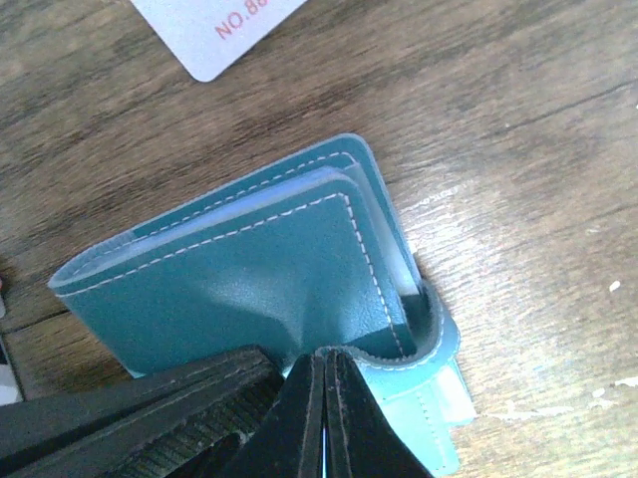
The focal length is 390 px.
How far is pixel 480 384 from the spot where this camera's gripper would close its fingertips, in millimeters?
51

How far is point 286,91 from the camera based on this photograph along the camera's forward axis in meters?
0.07

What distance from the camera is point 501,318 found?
10.1cm

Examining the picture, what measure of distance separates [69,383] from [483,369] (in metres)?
0.12

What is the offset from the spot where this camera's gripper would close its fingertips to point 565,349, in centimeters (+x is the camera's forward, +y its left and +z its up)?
(1.3, -6.8, 0.3)

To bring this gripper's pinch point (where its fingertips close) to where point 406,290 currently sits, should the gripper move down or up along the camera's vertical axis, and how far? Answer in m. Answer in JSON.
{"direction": "up", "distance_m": 0.023}

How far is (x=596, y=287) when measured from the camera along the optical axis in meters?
0.10

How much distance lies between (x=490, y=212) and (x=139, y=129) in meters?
0.07

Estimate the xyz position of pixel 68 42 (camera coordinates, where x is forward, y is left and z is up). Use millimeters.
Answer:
(65, 42, 33)

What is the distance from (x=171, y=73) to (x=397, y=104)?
0.135 ft

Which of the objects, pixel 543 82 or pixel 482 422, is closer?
pixel 543 82

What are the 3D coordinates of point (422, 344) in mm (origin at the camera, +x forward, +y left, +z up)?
(87, -24, -24)

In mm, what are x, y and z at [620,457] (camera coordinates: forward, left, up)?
(136, -107, -77)

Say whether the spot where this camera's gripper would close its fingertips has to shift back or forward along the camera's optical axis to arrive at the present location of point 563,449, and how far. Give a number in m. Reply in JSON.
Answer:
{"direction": "forward", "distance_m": 0.037}

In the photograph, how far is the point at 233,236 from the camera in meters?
0.08

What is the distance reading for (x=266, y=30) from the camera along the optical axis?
0.215ft

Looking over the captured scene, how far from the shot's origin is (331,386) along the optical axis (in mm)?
76

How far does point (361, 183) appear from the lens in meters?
0.08

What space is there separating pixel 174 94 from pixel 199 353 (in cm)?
5.5

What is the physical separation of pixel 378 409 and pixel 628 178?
7.3 centimetres

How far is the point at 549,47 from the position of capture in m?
0.07

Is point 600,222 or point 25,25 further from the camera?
point 600,222

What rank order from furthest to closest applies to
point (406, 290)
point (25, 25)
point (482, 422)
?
point (482, 422)
point (406, 290)
point (25, 25)

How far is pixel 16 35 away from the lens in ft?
0.21

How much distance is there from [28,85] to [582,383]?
0.512 feet

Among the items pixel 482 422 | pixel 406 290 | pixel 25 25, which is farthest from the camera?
pixel 482 422
